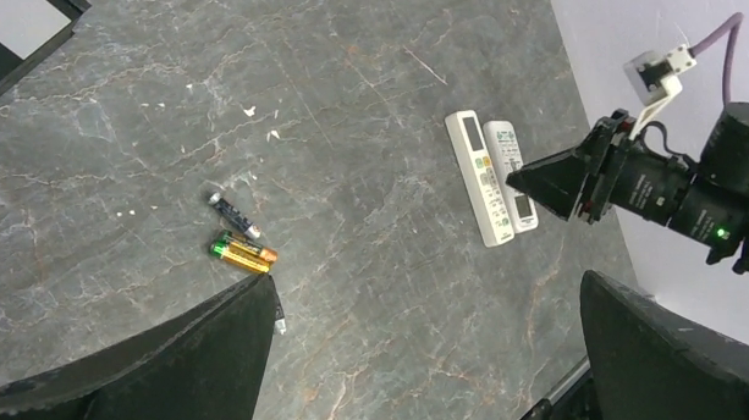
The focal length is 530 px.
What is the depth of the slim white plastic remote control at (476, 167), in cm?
56.9
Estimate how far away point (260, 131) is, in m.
0.403
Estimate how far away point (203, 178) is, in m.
0.361
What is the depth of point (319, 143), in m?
0.442
